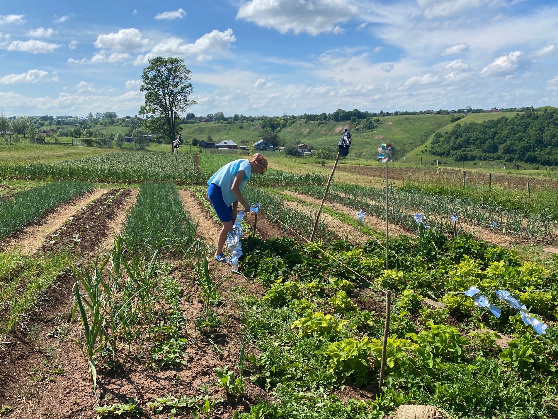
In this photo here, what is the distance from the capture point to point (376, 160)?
48.5m

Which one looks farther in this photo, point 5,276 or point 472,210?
point 472,210

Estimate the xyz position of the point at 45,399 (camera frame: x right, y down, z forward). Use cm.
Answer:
(-156, 127, 235)

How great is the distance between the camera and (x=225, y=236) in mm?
4988

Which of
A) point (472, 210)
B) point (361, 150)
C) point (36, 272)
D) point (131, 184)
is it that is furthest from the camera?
point (361, 150)

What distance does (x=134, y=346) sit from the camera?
2889 mm

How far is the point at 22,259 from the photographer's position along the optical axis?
4.52 metres

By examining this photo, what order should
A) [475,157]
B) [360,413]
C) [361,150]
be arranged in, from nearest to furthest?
[360,413], [475,157], [361,150]

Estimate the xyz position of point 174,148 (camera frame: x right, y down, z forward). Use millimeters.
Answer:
(-5034, -2945, 16922)

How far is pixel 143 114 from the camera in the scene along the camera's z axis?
148ft

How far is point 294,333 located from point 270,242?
7.45 feet

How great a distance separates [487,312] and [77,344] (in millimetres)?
3820

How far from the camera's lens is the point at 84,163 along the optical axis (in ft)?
79.3

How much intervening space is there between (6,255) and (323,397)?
14.3 ft

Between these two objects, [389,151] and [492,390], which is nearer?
[492,390]

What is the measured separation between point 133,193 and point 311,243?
9.83m

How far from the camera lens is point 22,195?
31.7ft

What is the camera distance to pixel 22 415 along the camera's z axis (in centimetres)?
221

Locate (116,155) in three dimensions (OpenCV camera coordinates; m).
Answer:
(-16.10, -5.39, 34.81)

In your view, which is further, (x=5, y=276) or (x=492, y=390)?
(x=5, y=276)

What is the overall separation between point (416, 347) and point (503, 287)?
224 cm

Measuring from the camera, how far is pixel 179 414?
224 centimetres

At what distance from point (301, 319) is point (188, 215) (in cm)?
535
